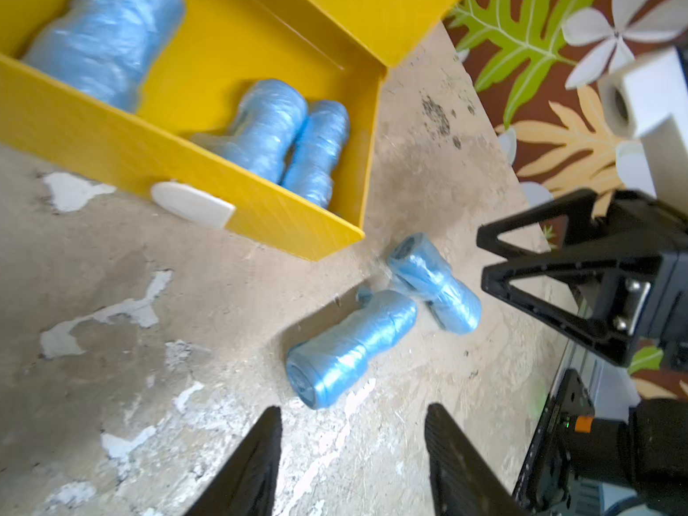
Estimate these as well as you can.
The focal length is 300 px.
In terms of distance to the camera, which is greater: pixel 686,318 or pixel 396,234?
pixel 396,234

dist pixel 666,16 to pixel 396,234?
46.7 cm

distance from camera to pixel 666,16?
36.3 cm

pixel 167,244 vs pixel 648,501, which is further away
pixel 648,501

